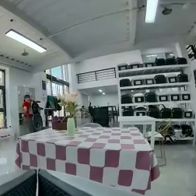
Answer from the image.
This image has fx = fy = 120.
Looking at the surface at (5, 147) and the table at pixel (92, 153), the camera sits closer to the table at pixel (92, 153).
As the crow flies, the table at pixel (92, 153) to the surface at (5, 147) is 10 feet.
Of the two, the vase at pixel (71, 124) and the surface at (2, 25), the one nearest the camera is the vase at pixel (71, 124).
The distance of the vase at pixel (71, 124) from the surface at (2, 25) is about 9 feet.
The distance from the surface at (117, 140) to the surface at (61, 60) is 13 feet.
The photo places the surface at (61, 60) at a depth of 13 feet.
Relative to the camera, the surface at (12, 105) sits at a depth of 10 feet.
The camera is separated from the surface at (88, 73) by 20 feet.
